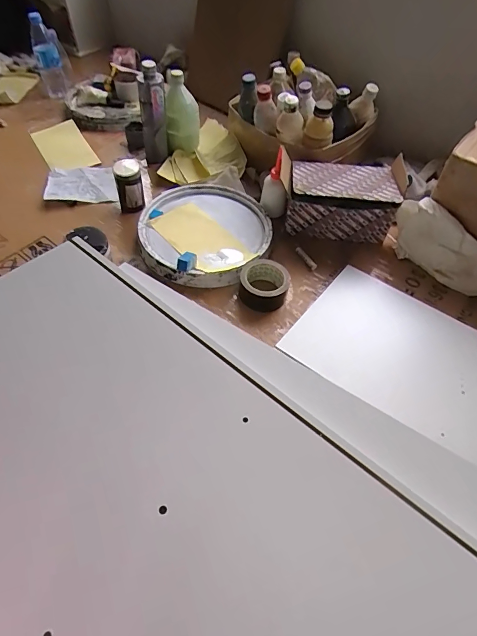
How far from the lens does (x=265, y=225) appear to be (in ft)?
2.741

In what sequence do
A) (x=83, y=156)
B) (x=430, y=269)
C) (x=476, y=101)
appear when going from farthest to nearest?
1. (x=476, y=101)
2. (x=83, y=156)
3. (x=430, y=269)

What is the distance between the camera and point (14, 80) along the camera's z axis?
3.327 feet

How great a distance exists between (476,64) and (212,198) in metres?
0.857

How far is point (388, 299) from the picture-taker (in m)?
0.753

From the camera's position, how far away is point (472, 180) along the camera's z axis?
68.7 cm

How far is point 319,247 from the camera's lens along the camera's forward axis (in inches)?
34.84

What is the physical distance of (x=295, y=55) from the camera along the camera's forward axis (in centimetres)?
86.7

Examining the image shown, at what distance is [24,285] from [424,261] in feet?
2.423

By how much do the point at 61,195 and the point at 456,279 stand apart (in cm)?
85.0

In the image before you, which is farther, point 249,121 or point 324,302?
point 249,121

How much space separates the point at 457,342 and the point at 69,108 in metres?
1.005

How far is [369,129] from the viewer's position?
882 millimetres

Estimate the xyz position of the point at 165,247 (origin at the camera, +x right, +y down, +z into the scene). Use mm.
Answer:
(-149, -143, 792)

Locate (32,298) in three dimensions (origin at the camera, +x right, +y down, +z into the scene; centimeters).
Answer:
(-23.0, -2.2, 43.4)

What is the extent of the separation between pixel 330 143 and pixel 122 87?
0.549m

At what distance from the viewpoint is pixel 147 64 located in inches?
29.03

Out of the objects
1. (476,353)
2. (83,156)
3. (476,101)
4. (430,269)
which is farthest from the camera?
(476,101)

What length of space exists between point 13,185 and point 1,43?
53.4cm

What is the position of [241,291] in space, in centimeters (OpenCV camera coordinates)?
(0.5, -5.2, 76.3)

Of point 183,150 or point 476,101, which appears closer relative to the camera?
point 183,150

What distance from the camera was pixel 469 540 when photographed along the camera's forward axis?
0.987 feet

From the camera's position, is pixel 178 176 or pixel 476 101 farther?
pixel 476 101
